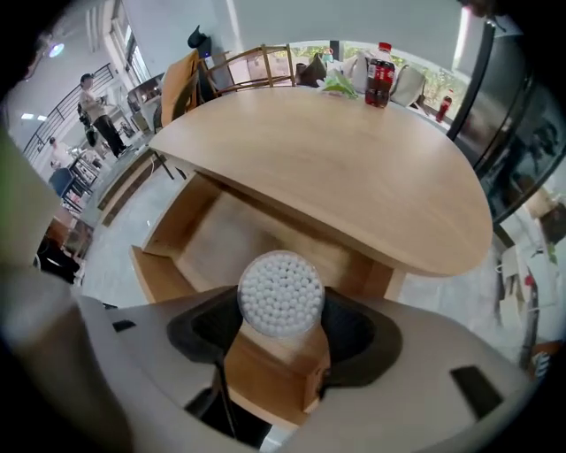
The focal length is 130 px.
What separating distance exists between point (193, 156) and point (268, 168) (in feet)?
0.518

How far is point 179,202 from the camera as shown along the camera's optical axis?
0.213 metres

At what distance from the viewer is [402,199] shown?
10.9 centimetres

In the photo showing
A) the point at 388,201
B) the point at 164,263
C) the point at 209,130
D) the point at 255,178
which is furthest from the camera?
the point at 209,130

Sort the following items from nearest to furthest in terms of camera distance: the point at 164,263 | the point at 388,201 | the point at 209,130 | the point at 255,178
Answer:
the point at 388,201 → the point at 255,178 → the point at 164,263 → the point at 209,130

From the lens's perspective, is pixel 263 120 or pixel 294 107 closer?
pixel 263 120

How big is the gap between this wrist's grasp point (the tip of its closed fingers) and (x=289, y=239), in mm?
125

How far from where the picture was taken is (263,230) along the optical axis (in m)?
0.243

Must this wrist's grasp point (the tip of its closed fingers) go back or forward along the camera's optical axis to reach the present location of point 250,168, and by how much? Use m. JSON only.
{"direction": "forward", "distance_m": 0.045}

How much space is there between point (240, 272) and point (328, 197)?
7.27 inches

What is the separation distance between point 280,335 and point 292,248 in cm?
15.1

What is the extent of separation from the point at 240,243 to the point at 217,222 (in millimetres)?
77

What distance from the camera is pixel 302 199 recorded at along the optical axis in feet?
0.396

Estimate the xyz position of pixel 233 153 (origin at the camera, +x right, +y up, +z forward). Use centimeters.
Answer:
(-7.3, 9.9, 17.4)

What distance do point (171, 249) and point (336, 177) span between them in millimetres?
320

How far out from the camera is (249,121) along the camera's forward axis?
229 millimetres

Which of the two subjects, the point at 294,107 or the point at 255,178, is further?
the point at 294,107

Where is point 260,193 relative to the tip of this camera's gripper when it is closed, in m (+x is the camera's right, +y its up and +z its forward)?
(-0.017, 0.083, 0.027)

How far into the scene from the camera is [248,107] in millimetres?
289

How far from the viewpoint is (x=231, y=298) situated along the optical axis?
7.3cm

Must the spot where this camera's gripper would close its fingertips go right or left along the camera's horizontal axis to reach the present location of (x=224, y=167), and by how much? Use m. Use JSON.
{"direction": "left", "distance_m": 0.072}

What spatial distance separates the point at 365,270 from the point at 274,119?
0.310 metres

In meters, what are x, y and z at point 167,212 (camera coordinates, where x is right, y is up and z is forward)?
(-0.211, 0.017, 0.197)

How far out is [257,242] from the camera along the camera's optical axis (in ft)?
0.768

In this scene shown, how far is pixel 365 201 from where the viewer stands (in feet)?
0.369

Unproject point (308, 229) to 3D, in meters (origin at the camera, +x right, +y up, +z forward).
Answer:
(0.042, -0.013, 0.230)

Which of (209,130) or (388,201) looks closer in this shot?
(388,201)
